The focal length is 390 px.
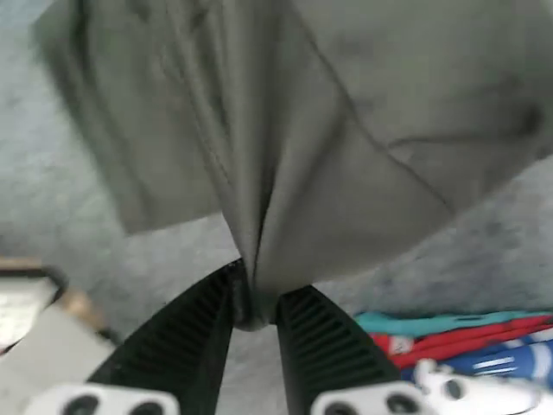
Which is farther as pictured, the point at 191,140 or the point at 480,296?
the point at 480,296

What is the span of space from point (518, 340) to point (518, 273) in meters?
0.041

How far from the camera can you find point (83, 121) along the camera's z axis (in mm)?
196

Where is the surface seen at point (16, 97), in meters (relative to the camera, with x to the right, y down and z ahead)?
(-0.131, -0.054, 0.189)

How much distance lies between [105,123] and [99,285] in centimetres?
9.8

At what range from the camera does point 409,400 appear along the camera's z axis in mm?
74

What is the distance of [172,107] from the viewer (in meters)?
0.195

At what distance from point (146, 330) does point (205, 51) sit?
0.127 metres

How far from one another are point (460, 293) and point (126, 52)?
0.235 metres

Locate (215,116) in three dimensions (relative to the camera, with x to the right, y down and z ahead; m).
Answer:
(-0.032, -0.042, 0.177)

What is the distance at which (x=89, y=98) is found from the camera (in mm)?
191

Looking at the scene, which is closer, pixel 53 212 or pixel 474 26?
pixel 474 26

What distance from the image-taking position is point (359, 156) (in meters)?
0.196

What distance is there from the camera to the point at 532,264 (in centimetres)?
24.3

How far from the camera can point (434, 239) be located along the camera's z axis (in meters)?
0.232

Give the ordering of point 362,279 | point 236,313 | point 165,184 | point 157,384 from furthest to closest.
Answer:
point 362,279, point 165,184, point 236,313, point 157,384

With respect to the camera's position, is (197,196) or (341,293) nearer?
(197,196)

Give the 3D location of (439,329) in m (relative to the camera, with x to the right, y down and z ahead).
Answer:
(0.095, 0.075, 0.241)

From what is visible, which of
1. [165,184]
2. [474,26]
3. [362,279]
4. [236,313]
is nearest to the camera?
[236,313]

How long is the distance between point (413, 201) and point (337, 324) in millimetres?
121

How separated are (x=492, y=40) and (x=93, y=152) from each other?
0.666 ft

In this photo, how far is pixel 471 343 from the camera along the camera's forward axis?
9.03 inches

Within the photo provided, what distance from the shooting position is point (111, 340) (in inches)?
9.76
